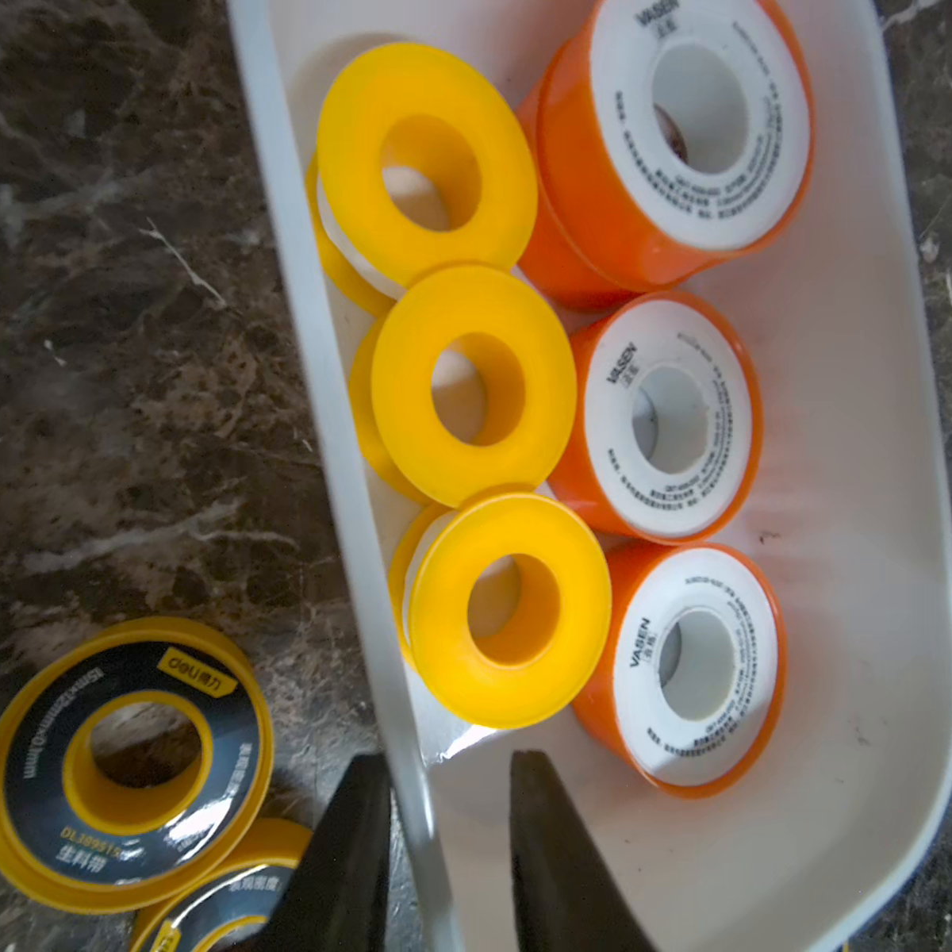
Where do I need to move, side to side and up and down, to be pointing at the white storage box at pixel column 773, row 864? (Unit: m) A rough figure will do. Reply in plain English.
0.09 metres to the right and 0.07 metres down, then it's aligned.

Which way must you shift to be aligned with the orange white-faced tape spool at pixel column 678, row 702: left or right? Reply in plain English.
Right for the orange white-faced tape spool at pixel column 678, row 702.

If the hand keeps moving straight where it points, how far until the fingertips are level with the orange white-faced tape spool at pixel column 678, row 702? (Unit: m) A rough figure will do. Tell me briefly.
0.06 metres.

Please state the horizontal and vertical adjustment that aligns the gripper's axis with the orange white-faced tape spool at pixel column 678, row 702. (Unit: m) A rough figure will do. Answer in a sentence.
It's 0.07 metres to the right and 0.05 metres down in the gripper's frame.

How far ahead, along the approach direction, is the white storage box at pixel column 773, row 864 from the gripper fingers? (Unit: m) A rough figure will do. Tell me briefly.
Close to 0.02 metres.

